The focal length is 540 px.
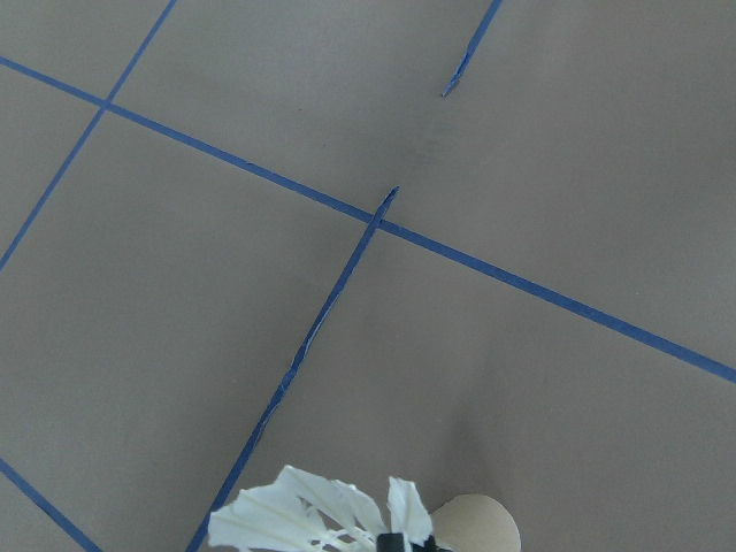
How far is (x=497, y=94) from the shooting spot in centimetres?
51.8

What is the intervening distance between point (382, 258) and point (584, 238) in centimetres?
17.6

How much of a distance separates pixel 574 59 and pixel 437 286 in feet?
0.826

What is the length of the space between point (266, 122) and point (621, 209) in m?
0.366

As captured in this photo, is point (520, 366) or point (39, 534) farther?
point (39, 534)

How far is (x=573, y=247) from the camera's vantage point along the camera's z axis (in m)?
0.458

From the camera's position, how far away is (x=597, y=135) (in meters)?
0.480

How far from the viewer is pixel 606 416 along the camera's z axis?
16.32 inches

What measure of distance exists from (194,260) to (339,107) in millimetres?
219

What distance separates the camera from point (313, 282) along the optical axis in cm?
51.6

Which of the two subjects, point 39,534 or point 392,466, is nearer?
point 392,466

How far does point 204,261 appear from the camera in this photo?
55.7 centimetres

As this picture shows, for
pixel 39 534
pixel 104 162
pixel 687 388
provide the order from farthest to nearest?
pixel 104 162
pixel 39 534
pixel 687 388

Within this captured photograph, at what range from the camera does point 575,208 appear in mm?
467

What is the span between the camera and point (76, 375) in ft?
1.846

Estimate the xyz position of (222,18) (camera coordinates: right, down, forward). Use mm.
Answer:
(-174, -320, 648)

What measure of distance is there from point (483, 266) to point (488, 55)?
218 mm

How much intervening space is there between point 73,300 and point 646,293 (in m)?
0.567

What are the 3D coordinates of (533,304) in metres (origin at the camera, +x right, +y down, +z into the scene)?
(0.138, 0.015, 0.454)

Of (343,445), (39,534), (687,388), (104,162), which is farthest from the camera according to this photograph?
(104,162)

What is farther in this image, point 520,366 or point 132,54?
point 132,54

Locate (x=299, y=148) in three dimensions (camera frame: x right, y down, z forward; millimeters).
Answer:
(-71, -142, 564)

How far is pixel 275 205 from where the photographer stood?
552 millimetres
